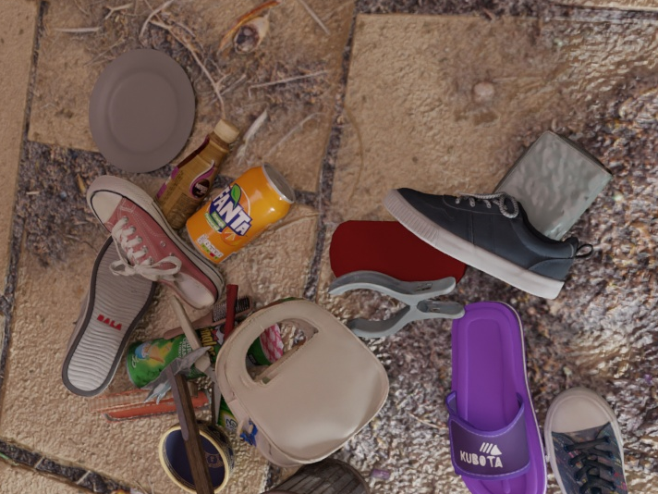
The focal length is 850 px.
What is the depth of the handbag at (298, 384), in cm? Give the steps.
Opposite edges: (241, 322), (347, 442)
Actual size across the view: about 20.7 cm
Apparent size = sqrt((347 - 241)^2 + (442 - 322)^2) = 160 px
Distance from the camera = focal length * actual size / apparent size = 850 * 20.7 / 160 = 110.0 cm
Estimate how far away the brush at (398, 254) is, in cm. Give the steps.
Opposite edges: (328, 256), (465, 265)
Actual size across the view: about 17.6 cm
Apparent size = sqrt((465 - 328)^2 + (265 - 256)^2) = 137 px
Distance from the camera = focal length * actual size / apparent size = 850 * 17.6 / 137 = 109.2 cm
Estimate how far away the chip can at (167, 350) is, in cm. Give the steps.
Opposite edges: (126, 368), (282, 339)
Actual size across the view: about 22.5 cm
Apparent size = sqrt((282 - 126)^2 + (368 - 339)^2) = 159 px
Distance from the camera = focal length * actual size / apparent size = 850 * 22.5 / 159 = 120.3 cm
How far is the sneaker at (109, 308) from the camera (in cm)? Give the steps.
Opposite edges: (119, 255), (62, 380)
Actual size across the view: about 20.4 cm
Apparent size = sqrt((119 - 62)^2 + (380 - 255)^2) = 137 px
Distance from the camera = focal length * actual size / apparent size = 850 * 20.4 / 137 = 126.6 cm
